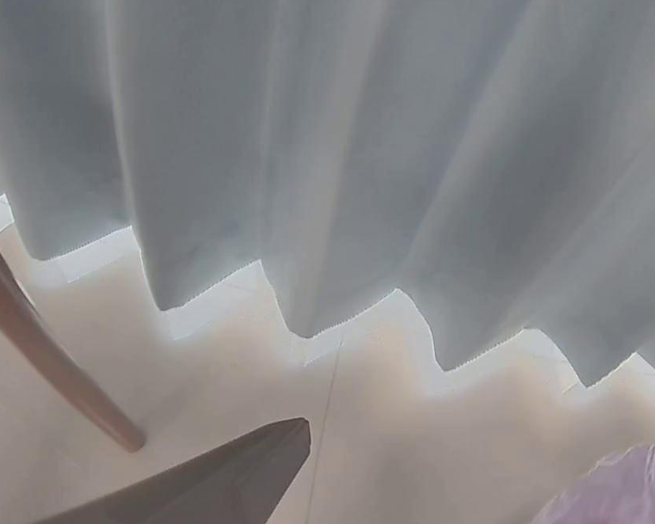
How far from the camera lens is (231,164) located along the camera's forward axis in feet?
1.380

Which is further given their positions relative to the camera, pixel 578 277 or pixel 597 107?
pixel 578 277

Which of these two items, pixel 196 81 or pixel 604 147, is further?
pixel 196 81

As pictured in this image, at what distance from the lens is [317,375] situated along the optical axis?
517 mm

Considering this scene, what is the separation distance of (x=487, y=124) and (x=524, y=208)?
0.283 ft

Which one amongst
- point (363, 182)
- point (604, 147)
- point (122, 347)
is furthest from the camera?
point (122, 347)

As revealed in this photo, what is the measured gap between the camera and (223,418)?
0.472 metres

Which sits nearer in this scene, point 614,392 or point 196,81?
point 196,81

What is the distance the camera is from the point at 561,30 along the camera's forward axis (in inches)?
9.93

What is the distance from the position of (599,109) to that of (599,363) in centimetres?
39.2

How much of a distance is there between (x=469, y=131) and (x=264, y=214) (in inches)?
9.98

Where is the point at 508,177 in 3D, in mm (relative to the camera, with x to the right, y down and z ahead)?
(159, -76, 337)

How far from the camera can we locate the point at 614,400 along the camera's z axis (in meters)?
0.507

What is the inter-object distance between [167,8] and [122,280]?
388 millimetres

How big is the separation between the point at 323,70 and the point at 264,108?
0.135 metres

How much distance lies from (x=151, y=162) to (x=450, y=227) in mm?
298

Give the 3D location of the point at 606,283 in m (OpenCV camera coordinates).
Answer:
(0.336, 0.034, 0.424)

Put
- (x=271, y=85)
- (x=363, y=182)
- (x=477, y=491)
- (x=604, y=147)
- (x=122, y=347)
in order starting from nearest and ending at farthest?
(x=604, y=147)
(x=363, y=182)
(x=271, y=85)
(x=477, y=491)
(x=122, y=347)

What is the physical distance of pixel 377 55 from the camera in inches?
9.15

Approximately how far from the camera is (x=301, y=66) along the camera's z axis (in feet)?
1.031

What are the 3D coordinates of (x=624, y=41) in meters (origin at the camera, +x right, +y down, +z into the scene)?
(0.191, -0.154, 0.202)

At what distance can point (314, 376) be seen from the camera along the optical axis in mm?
515

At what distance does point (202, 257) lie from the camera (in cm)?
49.1
